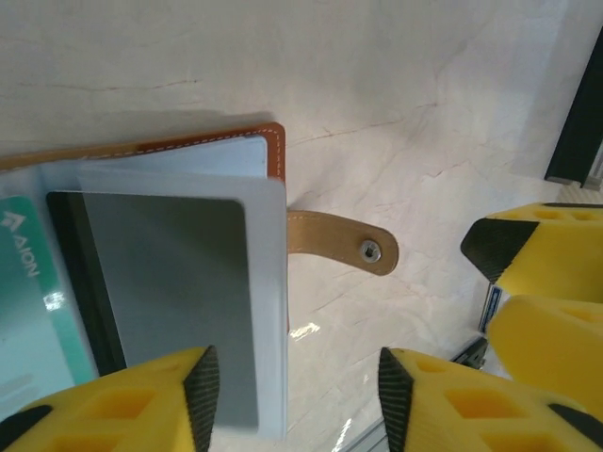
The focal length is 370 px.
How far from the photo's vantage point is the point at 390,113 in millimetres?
199

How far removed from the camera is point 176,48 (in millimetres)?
112

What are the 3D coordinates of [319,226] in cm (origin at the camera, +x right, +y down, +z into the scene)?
(1.0, 0.0, 16.4)

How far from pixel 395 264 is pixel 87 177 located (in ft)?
0.366

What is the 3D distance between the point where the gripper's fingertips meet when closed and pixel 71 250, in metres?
0.069

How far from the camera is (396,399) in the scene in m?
0.083

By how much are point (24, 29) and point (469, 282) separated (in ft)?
1.380

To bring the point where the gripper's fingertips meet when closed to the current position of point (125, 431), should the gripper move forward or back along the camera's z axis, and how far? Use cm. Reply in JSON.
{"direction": "back", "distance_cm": 3.7}

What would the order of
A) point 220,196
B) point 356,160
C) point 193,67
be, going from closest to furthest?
point 220,196 < point 193,67 < point 356,160

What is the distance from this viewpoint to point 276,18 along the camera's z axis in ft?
0.433

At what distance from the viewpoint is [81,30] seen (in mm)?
94

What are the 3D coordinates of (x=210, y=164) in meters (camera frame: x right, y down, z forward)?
(-0.028, -0.021, 0.121)

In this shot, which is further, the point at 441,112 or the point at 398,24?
the point at 441,112

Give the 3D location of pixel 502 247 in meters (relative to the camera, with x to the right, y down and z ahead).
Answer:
(0.078, 0.008, 0.138)

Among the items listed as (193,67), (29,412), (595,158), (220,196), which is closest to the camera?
(29,412)

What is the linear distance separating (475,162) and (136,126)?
275mm

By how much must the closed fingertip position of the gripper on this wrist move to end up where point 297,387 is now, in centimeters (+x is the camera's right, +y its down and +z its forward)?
(0.0, 6.3, 13.3)

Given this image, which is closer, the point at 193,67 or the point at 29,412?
the point at 29,412

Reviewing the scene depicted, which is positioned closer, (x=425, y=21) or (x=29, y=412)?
(x=29, y=412)

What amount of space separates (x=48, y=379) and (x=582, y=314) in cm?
14.1

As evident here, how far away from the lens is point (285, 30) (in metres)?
0.136

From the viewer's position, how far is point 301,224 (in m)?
0.166

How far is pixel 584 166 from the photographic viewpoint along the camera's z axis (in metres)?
0.458

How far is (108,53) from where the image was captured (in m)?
0.100

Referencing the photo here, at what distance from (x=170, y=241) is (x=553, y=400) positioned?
0.092 m

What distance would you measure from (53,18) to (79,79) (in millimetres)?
14

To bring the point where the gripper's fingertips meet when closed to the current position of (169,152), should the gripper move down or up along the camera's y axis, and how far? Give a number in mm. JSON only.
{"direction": "up", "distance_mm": 58}
